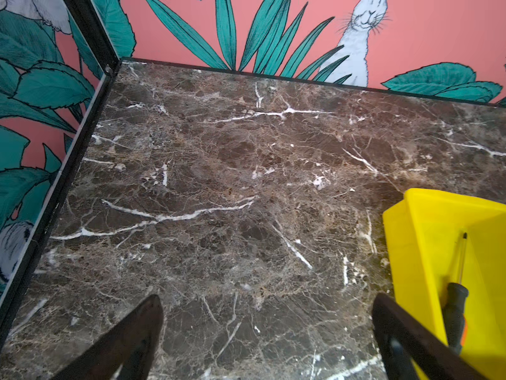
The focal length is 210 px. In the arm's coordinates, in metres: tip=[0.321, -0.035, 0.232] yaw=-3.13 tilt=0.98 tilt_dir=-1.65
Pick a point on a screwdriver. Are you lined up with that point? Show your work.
Screwdriver: at (456, 315)
Spot straight below the gripper: (242, 311)
Error right in the picture ≈ 0.285 m
Error up in the picture ≈ -0.008 m
Picture right, in the arm's axes = (cos(yaw), sin(yaw)) = (cos(-3.13), sin(-3.13)) = (-1.000, -0.012)
Picture up, in the arm's axes = (-sin(yaw), cos(yaw)) = (0.012, -1.000)
Move = error right * picture right + error up * picture up = 0.285 * (-1.000, -0.012) + (-0.008) * (0.012, -1.000) = (-0.285, 0.005) m
New position = tip + move = (0.321, -0.035) + (-0.285, 0.005) = (0.036, -0.030) m
Distance to move = sqrt((-0.285)^2 + 0.005^2) = 0.285 m
Lined up (within 0.02 m)? 0.285 >= 0.02, so no
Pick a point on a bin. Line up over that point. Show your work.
Bin: at (429, 203)
Spot straight below the gripper: (242, 311)
Error right in the picture ≈ 0.276 m
Error up in the picture ≈ 0.132 m
Picture right, in the arm's axes = (cos(yaw), sin(yaw)) = (cos(-3.13), sin(-3.13)) = (-1.000, -0.012)
Picture up, in the arm's axes = (-sin(yaw), cos(yaw)) = (0.012, -1.000)
Move = error right * picture right + error up * picture up = 0.276 * (-1.000, -0.012) + 0.132 * (0.012, -1.000) = (-0.274, -0.135) m
New position = tip + move = (0.321, -0.035) + (-0.274, -0.135) = (0.047, -0.170) m
Distance to move = sqrt((-0.274)^2 + (-0.135)^2) = 0.305 m
Lined up to begin with (within 0.02 m)? 0.305 >= 0.02, so no
